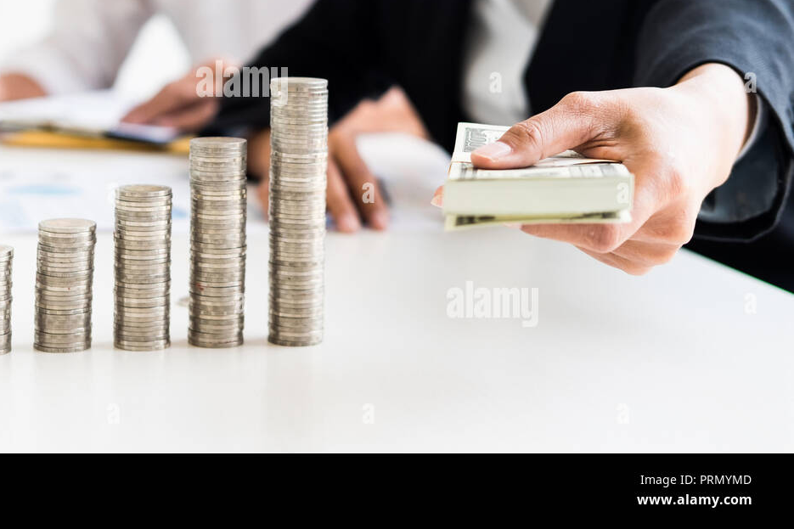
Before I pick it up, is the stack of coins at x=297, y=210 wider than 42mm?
no
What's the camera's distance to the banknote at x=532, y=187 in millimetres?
645
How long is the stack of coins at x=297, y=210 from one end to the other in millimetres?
114
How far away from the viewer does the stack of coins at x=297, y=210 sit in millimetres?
747
